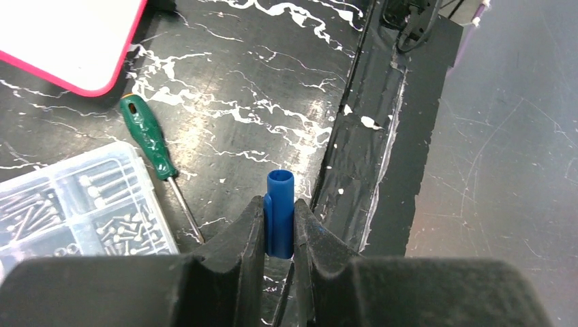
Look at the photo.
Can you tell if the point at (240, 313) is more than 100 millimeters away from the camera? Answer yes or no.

No.

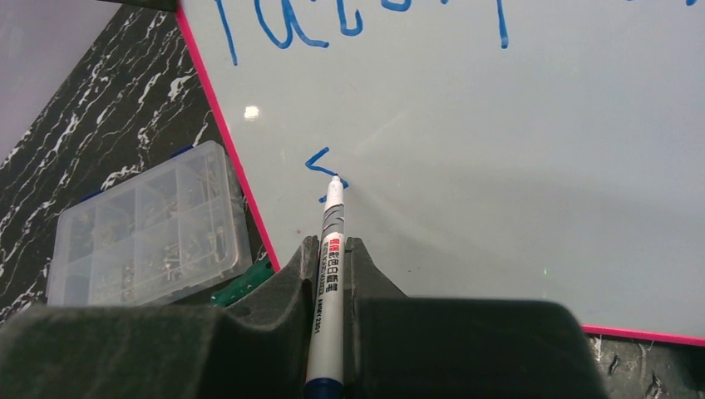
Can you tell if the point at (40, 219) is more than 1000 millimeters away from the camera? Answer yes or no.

No.

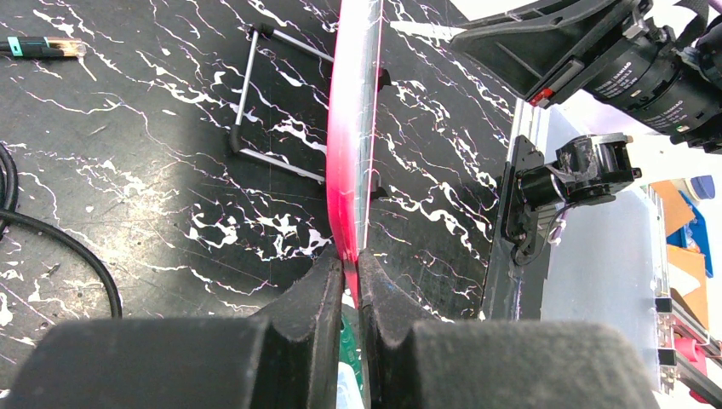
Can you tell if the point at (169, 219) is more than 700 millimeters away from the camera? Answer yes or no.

No.

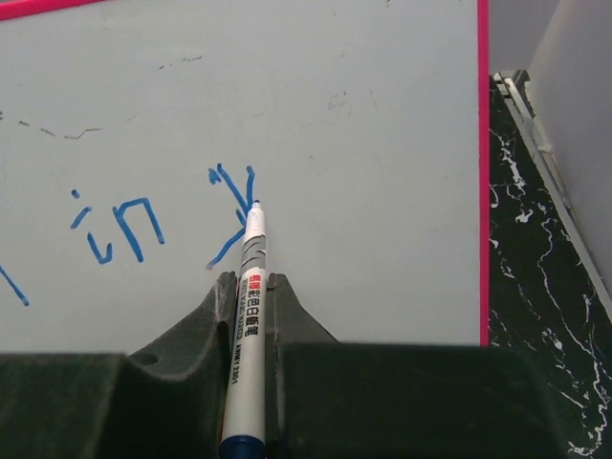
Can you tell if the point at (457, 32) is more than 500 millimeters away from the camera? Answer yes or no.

No.

